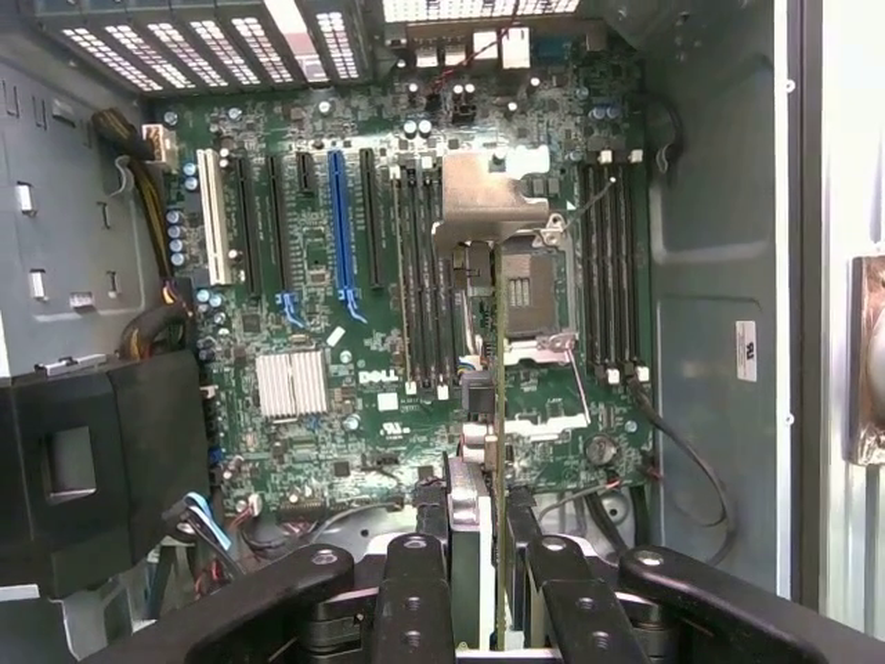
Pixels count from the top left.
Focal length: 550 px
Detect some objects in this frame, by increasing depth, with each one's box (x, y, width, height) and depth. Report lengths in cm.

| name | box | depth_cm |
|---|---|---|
| black cable bundle | [183, 512, 62, 68] | 28.1 |
| black cable bundle | [91, 108, 80, 171] | 28.5 |
| black cable bundle | [628, 380, 109, 186] | 28.7 |
| black cable bundle | [118, 300, 71, 60] | 29.6 |
| black cable bundle | [631, 91, 55, 83] | 34.0 |
| silver metal heatsink | [256, 350, 72, 69] | 36.3 |
| green computer motherboard | [158, 50, 495, 463] | 37.0 |
| black cable bundle | [239, 517, 67, 43] | 38.0 |
| black cable bundle | [585, 494, 44, 63] | 39.9 |
| black cable bundle | [629, 486, 22, 60] | 40.4 |

